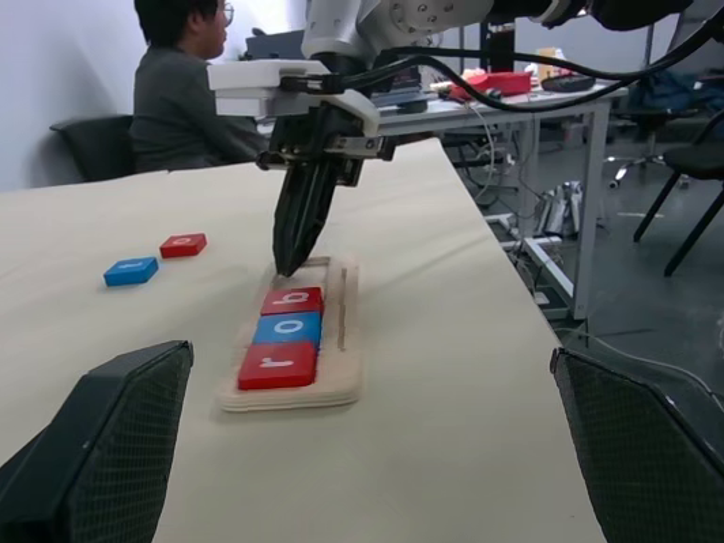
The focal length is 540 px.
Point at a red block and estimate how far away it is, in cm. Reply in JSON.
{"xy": [184, 247], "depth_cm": 42.7}
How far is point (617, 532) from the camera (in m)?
0.079
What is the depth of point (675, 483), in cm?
6.6
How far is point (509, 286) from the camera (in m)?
0.313
